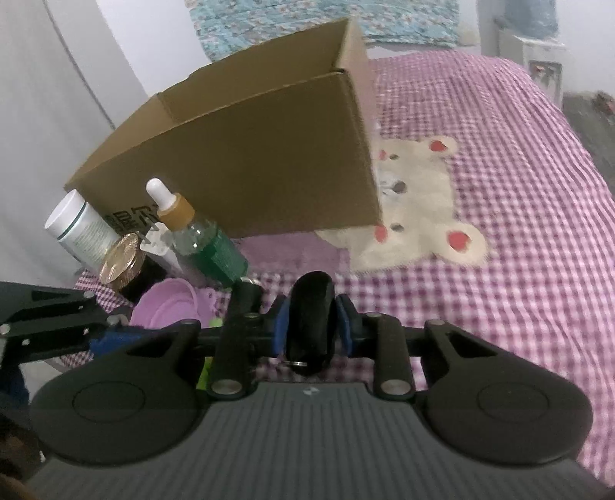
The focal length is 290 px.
Question: What's the depth of the open cardboard box at [246, 153] in this frame in cm? Digits only.
Answer: 17.2

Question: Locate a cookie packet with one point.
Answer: Cookie packet not visible

Question: Can the camera see the purple checked cloth right now? Write 1 for yes and 0 for no.
Answer: 1

Question: How far into the scene is the spot at pixel [186, 327], counting from the camera in cm? Digits only.
Answer: 8.6

Question: What depth does the camera see the dropper bottle at [204, 242] at in cm? Digits only.
Answer: 17.9

